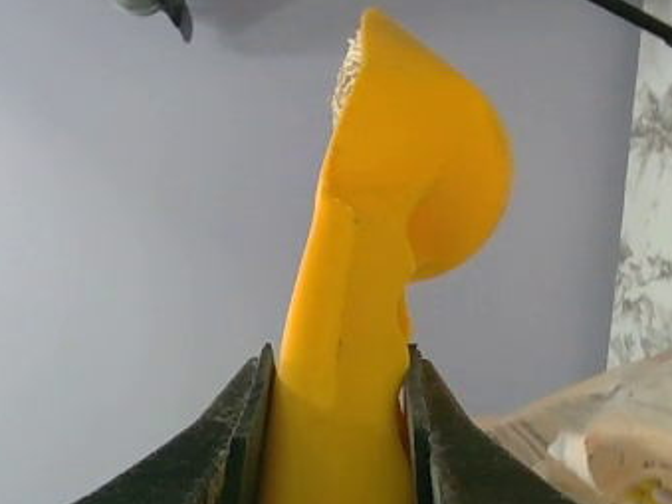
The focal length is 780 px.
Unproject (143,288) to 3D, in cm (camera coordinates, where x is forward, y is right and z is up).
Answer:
(84.5, -20.5, -4.0)

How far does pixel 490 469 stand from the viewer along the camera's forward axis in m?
0.091

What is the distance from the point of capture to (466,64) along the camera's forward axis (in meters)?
0.808

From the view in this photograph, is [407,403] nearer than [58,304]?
Yes

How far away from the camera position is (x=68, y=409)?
0.861m

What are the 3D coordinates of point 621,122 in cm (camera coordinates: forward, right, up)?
(80.1, 29.8, 13.5)

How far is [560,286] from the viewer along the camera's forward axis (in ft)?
2.689

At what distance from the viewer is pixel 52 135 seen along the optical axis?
2.743 ft

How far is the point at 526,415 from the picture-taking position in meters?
0.409

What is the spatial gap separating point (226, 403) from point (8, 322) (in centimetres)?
81.2

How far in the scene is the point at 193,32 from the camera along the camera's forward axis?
0.821 m

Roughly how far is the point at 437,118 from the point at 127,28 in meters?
0.708

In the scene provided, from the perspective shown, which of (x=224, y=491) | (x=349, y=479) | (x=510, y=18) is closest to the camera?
(x=224, y=491)

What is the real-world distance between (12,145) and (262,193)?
0.880 ft

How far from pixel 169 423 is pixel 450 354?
0.316 m

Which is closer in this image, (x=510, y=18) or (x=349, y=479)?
(x=349, y=479)

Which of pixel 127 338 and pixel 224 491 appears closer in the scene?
pixel 224 491

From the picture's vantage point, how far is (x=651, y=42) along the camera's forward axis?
73.5 cm

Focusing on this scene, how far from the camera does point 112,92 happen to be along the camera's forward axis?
83.0 centimetres

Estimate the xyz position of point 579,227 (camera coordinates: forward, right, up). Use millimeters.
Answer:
(813, 258, 26)

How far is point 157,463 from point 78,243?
79.0 cm

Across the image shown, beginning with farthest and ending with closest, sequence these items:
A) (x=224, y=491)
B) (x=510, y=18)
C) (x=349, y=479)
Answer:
1. (x=510, y=18)
2. (x=349, y=479)
3. (x=224, y=491)

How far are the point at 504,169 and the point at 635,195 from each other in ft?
1.998
